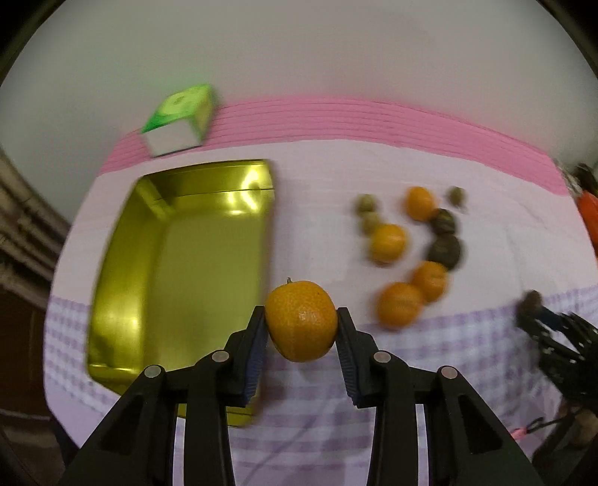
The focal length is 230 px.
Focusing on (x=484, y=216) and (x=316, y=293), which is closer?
(x=316, y=293)

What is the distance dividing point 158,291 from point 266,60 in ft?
1.272

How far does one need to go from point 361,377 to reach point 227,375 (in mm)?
47

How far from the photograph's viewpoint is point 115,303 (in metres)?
0.181

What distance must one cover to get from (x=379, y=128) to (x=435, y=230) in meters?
0.204

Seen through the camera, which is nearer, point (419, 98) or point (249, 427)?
point (249, 427)

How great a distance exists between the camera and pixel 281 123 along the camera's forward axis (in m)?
0.330

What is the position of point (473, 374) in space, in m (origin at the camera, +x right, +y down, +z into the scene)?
(0.181, 0.127, 0.163)

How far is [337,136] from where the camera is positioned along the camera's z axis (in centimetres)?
31.1

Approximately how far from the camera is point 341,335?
3.80 inches

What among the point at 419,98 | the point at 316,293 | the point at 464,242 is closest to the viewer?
the point at 316,293

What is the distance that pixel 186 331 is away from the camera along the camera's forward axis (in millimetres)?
194

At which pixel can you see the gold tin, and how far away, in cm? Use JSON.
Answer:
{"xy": [179, 269], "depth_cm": 22.2}

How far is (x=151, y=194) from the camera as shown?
24.1 centimetres

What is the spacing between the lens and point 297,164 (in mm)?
284

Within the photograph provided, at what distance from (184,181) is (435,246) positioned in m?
0.284

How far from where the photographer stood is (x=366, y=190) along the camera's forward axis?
0.864 ft

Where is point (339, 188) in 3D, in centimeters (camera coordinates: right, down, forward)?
(4.7, -7.7, 26.5)

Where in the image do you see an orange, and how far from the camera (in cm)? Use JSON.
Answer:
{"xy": [301, 320], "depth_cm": 10.0}
